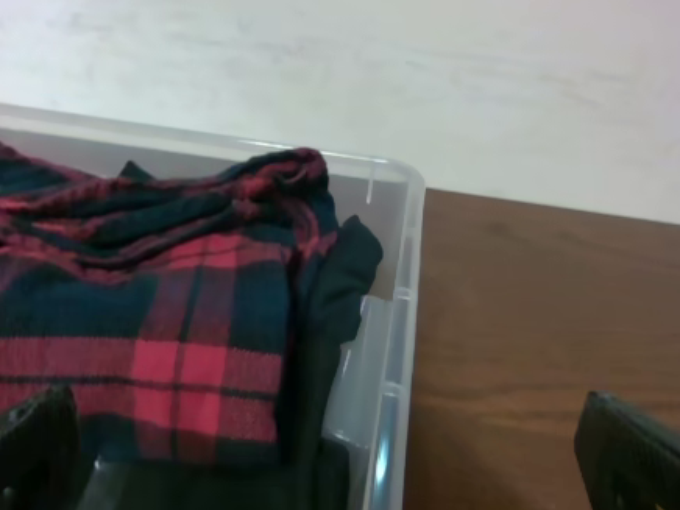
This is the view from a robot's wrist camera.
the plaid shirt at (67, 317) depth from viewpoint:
6.4 inches
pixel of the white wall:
(534, 75)
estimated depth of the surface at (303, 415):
7.1 inches
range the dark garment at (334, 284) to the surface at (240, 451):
3.6 inches
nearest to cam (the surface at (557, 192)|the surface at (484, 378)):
the surface at (484, 378)
